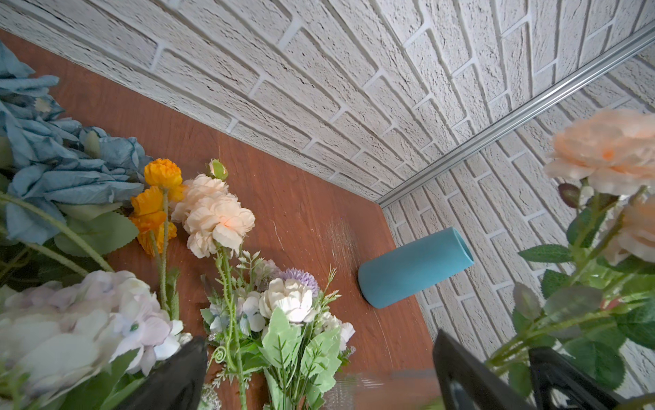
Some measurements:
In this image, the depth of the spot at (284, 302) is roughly 0.23 m.
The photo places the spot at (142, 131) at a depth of 0.31 m.
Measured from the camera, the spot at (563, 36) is 0.47 m away.
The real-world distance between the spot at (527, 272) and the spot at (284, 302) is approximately 0.66 m.
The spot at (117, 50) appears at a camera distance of 0.31 m.
